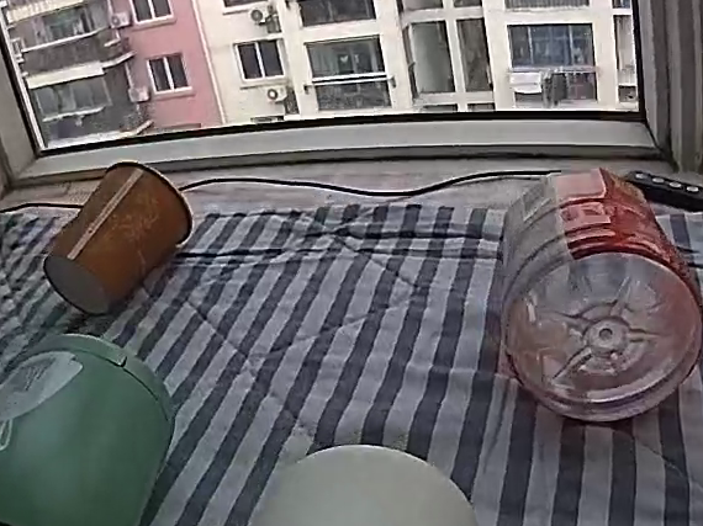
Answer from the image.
Moving the brown paper cup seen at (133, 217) away from the photo's centre by pulling: which side is the puller on, right or left? Left.
Sliding the brown paper cup straight sideways out of the frame, which way is the longer trip, right or left? Right.
